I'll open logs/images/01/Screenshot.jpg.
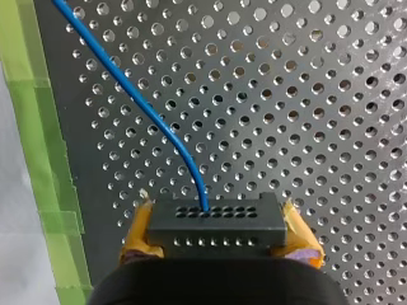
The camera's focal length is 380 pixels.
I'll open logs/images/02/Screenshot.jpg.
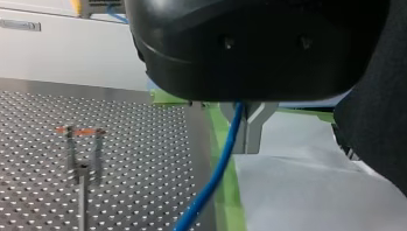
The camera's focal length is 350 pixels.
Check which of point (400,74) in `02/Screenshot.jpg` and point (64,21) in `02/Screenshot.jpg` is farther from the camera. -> point (64,21) in `02/Screenshot.jpg`
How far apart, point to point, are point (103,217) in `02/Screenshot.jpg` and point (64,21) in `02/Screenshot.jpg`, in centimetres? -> about 88.0 cm
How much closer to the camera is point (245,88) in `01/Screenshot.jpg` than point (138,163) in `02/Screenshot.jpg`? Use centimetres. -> 24.8 cm
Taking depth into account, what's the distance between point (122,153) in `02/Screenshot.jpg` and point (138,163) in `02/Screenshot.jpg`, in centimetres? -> about 3.8 cm
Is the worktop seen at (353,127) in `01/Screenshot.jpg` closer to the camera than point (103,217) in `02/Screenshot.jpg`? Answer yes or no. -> yes
